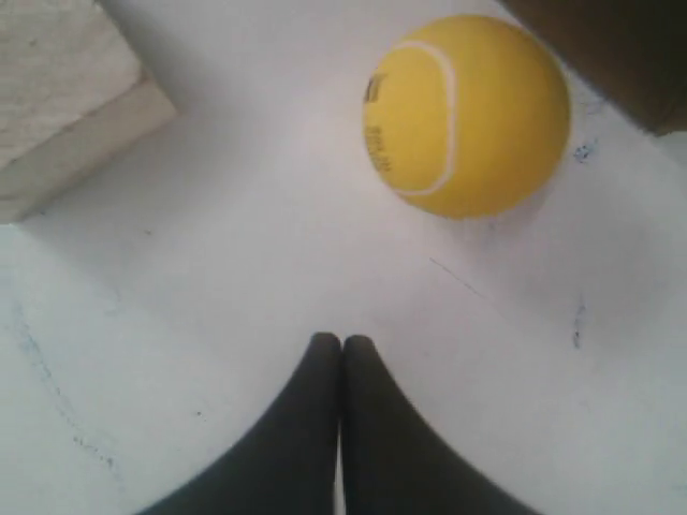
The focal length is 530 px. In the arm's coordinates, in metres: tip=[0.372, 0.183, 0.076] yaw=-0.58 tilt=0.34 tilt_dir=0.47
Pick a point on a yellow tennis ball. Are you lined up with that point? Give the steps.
Yellow tennis ball: pixel (466, 114)
Where the gripper would land: (303, 311)
Offset right in the image ≈ 0.032 m
Offset up in the image ≈ 0.061 m
Image right, in the arm's axes = (cos(yaw), sin(yaw)) = (cos(-0.58), sin(-0.58)) = (0.836, -0.548)
Image up, in the arm's axes = (-sin(yaw), cos(yaw)) = (0.548, 0.836)
Move = offset right × image right + offset up × image up = 0.032 × (0.836, -0.548) + 0.061 × (0.548, 0.836) = (0.060, 0.033) m
Target = tip + move = (0.372, 0.183) + (0.060, 0.033) = (0.432, 0.216) m
Distance to move = √(0.060² + 0.033²) = 0.068 m
Lined up (within 0.02 m)? 0.068 ≥ 0.02, so no
